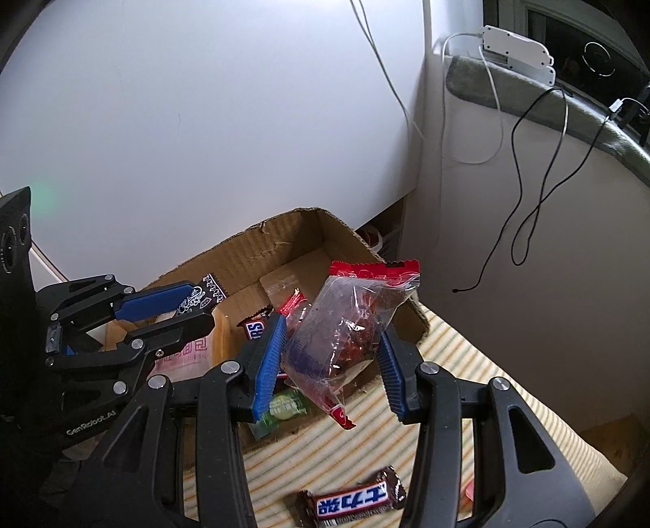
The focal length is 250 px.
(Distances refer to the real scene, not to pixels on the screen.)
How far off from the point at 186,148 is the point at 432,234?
0.547 m

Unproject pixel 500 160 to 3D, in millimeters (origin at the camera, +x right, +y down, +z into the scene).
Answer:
(300, -166, 333)

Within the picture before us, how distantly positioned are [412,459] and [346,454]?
0.172 feet

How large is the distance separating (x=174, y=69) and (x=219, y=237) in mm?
209

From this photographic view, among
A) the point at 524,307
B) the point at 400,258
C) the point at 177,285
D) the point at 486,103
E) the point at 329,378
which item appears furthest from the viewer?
the point at 400,258

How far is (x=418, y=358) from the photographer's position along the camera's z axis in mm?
83

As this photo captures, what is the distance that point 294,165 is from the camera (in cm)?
31.1

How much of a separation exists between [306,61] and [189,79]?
134mm

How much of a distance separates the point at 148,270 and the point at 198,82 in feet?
0.710

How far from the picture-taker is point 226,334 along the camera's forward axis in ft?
0.676

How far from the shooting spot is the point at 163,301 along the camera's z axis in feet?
0.442

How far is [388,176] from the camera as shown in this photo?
0.454 meters

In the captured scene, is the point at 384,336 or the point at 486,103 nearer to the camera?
the point at 384,336

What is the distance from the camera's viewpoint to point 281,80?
0.735 feet

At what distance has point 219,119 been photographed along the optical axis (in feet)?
0.694

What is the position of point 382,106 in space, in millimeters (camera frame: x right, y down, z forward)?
(88, -237, 338)

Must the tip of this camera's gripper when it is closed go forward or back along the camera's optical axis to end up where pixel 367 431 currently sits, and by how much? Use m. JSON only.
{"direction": "forward", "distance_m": 0.030}

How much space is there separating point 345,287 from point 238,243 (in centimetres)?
15.5

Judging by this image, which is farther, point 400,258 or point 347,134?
point 400,258

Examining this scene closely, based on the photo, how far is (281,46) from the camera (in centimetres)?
19.4

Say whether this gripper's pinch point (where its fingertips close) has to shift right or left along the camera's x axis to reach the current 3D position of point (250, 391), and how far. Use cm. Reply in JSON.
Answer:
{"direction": "left", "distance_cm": 2.6}

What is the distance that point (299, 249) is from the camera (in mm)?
267

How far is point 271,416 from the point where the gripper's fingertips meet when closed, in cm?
10.9

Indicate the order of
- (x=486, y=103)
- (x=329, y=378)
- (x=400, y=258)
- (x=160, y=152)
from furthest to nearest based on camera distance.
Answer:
1. (x=400, y=258)
2. (x=486, y=103)
3. (x=160, y=152)
4. (x=329, y=378)

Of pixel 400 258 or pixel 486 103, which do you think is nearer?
pixel 486 103

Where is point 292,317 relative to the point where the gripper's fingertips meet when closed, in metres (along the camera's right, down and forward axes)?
(-0.026, 0.007, 0.045)

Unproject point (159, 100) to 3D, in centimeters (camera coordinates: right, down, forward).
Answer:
(-15.2, -14.2, 15.7)
